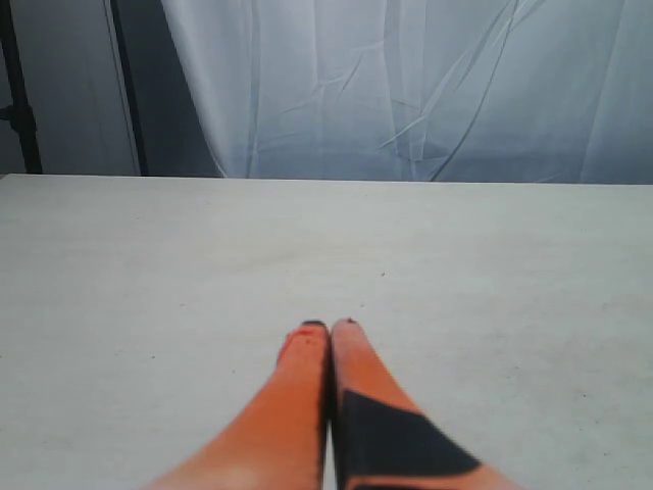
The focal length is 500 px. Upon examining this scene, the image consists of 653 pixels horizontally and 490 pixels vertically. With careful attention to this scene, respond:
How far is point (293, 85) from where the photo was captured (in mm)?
725

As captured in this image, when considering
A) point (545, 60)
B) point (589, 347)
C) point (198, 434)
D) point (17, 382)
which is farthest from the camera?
point (545, 60)

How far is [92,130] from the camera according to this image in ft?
3.425

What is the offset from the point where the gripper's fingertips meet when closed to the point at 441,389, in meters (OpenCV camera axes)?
(0.083, 0.090, 0.249)

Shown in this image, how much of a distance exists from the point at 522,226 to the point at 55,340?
49.4 cm

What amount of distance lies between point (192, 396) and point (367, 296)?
7.07 inches

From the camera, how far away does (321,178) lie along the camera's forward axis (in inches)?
31.18

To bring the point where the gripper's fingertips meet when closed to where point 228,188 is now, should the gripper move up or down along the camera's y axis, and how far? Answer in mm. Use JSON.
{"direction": "up", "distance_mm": 77}

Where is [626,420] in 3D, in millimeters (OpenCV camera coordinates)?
(208, 136, 349)

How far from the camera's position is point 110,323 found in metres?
0.424

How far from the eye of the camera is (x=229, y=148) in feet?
2.488

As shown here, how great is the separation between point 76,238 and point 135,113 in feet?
1.868

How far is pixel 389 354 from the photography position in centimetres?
39.9

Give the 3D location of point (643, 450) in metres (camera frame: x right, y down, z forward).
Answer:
(0.206, 0.148, 0.327)

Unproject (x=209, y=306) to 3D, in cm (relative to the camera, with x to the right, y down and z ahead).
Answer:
(-10.2, 7.5, 44.7)

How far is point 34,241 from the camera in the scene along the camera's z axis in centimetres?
53.7

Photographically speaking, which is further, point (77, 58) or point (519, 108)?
point (77, 58)

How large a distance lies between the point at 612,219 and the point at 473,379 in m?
0.356

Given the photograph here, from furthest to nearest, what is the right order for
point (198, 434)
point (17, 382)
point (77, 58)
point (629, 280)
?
point (77, 58), point (629, 280), point (17, 382), point (198, 434)

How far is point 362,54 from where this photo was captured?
0.707m

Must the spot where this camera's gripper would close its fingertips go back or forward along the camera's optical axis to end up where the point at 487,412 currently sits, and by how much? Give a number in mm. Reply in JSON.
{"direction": "forward", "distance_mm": 232}

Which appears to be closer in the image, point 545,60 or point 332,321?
point 332,321

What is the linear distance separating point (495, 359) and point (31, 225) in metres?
0.504

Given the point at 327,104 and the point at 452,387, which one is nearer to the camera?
the point at 452,387

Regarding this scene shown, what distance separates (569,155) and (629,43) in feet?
0.552

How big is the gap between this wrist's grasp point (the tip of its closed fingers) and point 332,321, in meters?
0.318

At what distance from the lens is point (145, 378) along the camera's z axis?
1.219 ft
